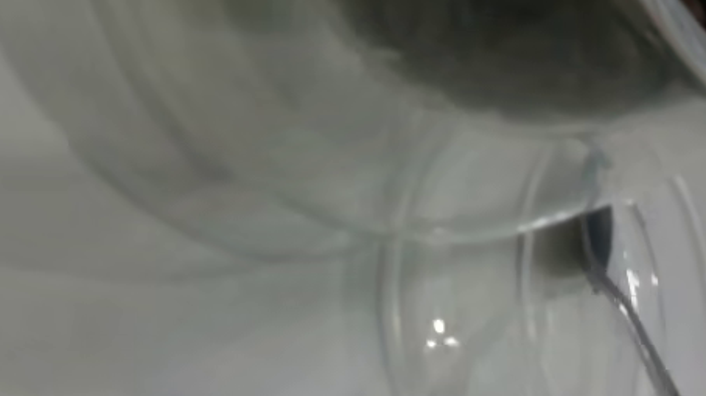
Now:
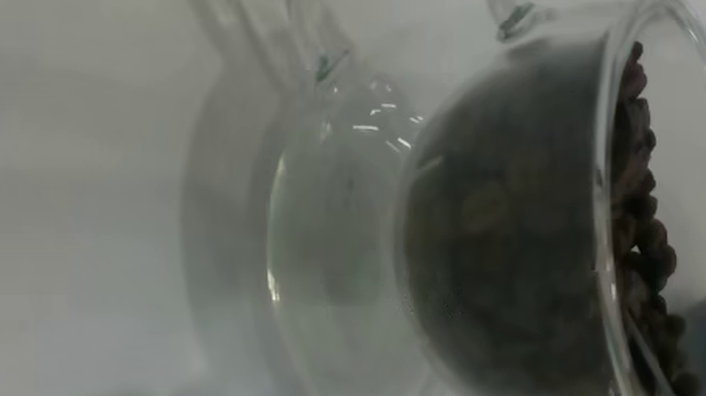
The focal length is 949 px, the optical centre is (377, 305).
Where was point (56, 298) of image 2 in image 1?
out of view
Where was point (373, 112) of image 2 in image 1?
out of view
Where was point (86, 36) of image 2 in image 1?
out of view
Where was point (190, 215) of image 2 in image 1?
out of view
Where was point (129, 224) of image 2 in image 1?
out of view
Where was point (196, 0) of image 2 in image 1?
out of view
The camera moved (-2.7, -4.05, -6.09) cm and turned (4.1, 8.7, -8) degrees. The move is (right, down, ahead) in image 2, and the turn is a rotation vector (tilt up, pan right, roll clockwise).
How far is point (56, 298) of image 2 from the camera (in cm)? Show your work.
In image 1: out of view, so can't triangulate
Depth by eye ~ 16.3 cm
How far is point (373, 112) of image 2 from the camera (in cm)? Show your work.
In image 1: out of view, so can't triangulate
Depth by eye ~ 24.1 cm
